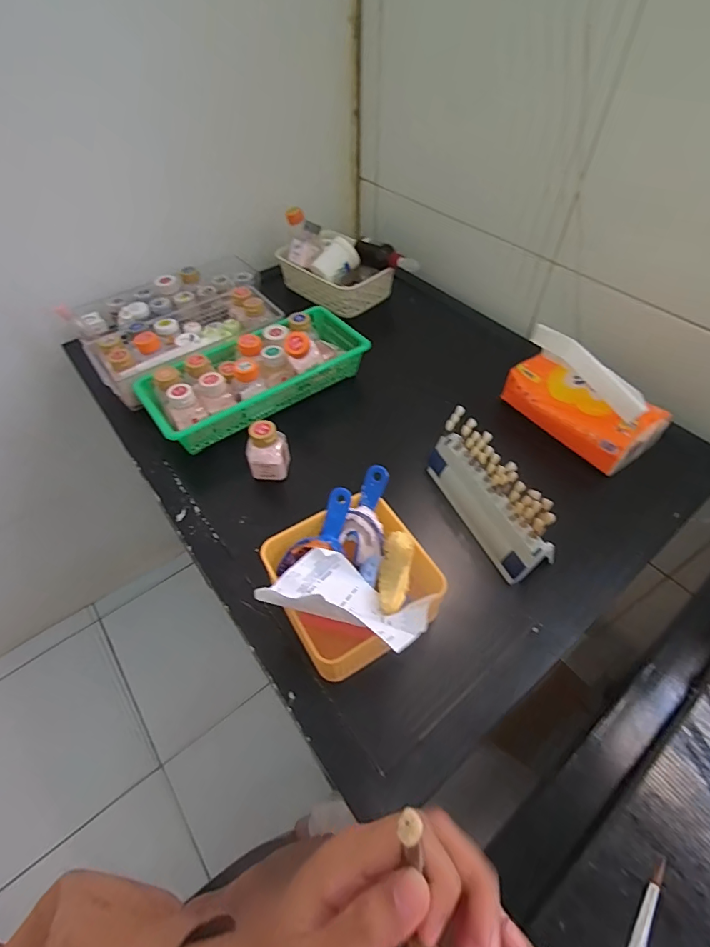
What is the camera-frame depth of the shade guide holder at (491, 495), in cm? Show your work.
Edge pixels: (448, 419), (551, 563)
Real size parallel to the image plane ≈ 19.1 cm
Size in pixels = sqrt((551 - 448)^2 + (563 - 419)^2) = 177 px
Focal length ≈ 440 px
Depth = focal length * real size / size in pixels = 440 * 19.1 / 177 = 47.5 cm
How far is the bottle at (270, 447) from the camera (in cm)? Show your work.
Edge pixels: (268, 420), (268, 481)
Real size parallel to the image plane ≈ 7.3 cm
Size in pixels = 481 - 420 = 61 px
Depth = focal length * real size / size in pixels = 440 * 7.3 / 61 = 52.7 cm
